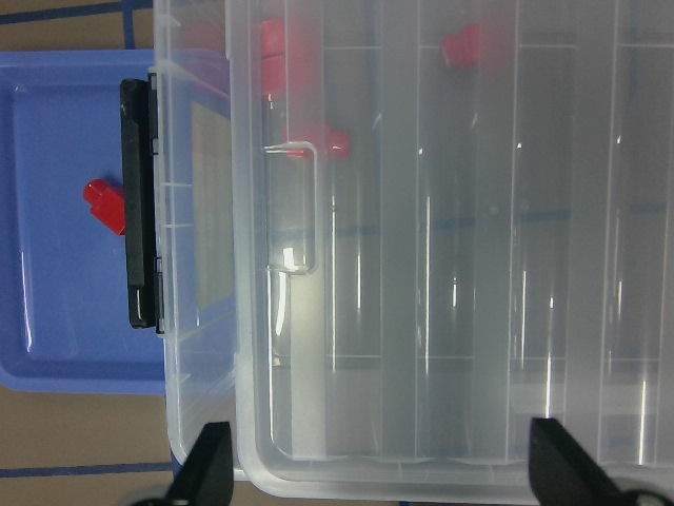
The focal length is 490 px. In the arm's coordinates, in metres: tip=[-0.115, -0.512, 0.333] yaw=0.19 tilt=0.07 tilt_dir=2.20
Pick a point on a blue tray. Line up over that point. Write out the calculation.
Blue tray: at (68, 339)
Spot straight below the gripper: (364, 295)
Offset right in the picture ≈ -0.302 m
Offset up in the picture ≈ -0.042 m
Picture right, in the arm's axes = (cos(yaw), sin(yaw)) = (cos(0.19), sin(0.19)) = (0.982, 0.189)
Picture up, in the arm's axes = (-sin(yaw), cos(yaw)) = (-0.189, 0.982)
Move = offset right × picture right + offset up × picture up = -0.302 × (0.982, 0.189) + (-0.042) × (-0.189, 0.982) = (-0.289, -0.098) m
New position = tip + move = (-0.115, -0.512) + (-0.289, -0.098) = (-0.404, -0.610) m
Length of the move = √((-0.289)² + (-0.098)²) = 0.305 m
Lined up before moving (within 0.02 m)? 0.305 ≥ 0.02, so no
